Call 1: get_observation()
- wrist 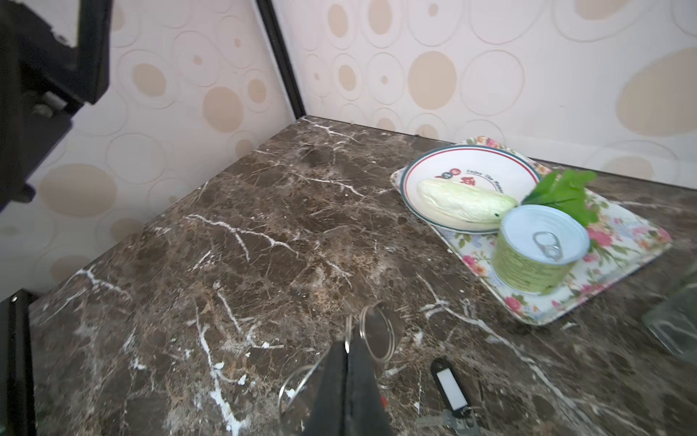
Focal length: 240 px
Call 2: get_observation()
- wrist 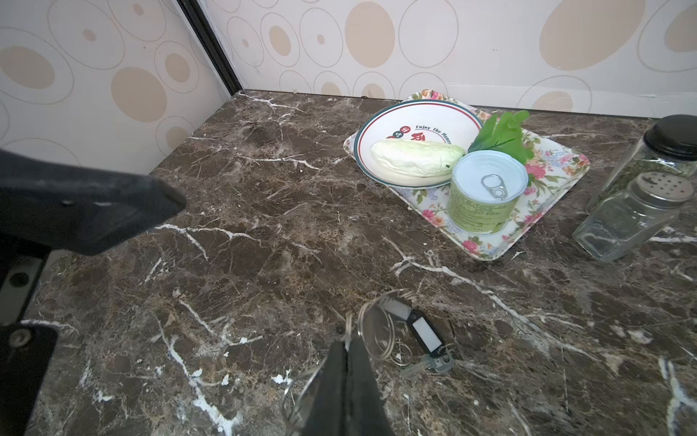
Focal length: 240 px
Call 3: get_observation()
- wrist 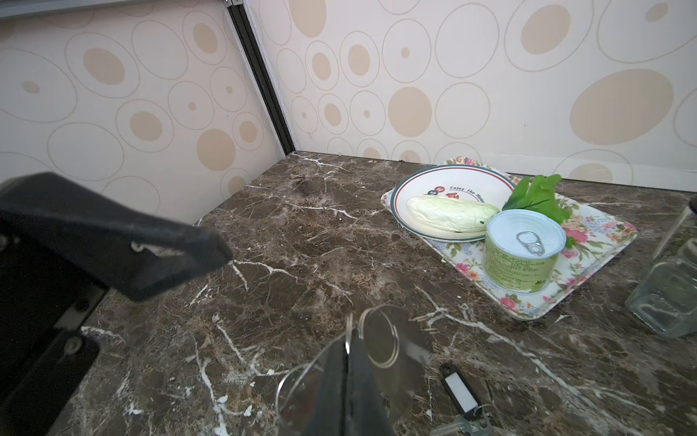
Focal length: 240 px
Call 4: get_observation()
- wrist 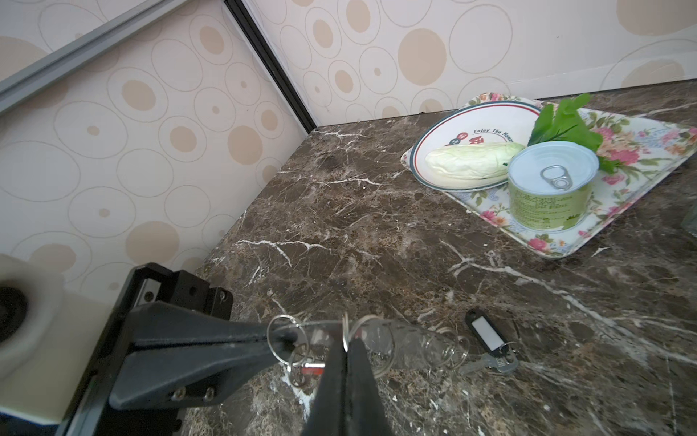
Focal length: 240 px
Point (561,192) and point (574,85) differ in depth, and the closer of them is point (561,192).
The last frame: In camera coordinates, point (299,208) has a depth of 56 cm.
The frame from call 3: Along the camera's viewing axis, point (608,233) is 32 cm out.
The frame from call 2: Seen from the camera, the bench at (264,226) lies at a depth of 38 cm.
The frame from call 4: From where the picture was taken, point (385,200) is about 44 cm away.
